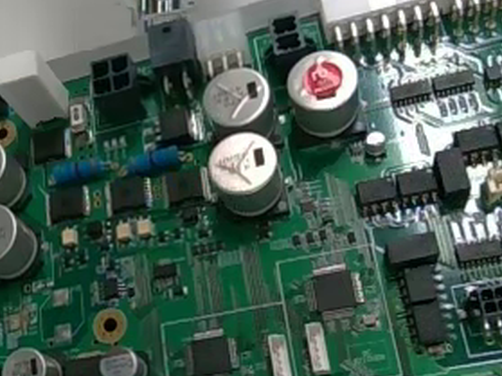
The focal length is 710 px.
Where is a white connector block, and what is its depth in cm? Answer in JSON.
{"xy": [27, 87], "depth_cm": 20.0}
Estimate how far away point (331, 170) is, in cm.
18.9
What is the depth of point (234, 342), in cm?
18.1
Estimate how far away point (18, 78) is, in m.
0.20
